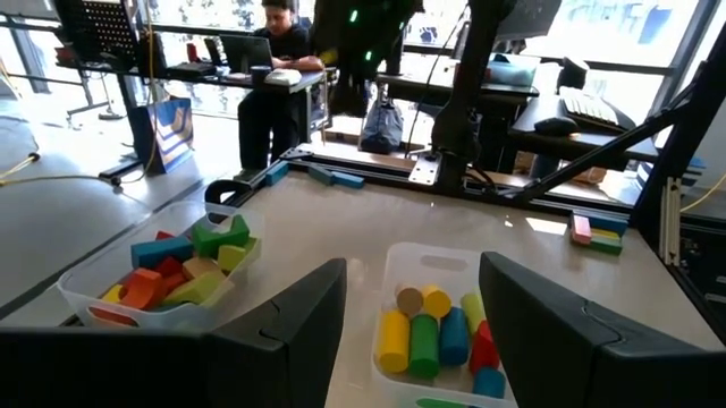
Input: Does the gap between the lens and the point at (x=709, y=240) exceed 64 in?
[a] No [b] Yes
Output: a
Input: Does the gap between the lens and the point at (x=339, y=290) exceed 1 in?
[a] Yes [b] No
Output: a
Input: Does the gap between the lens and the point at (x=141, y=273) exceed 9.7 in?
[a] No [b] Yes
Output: b
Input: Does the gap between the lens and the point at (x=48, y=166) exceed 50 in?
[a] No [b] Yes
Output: b
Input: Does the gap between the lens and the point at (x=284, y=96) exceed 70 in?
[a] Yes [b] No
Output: a
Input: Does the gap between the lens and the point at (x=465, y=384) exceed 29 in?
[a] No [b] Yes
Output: a
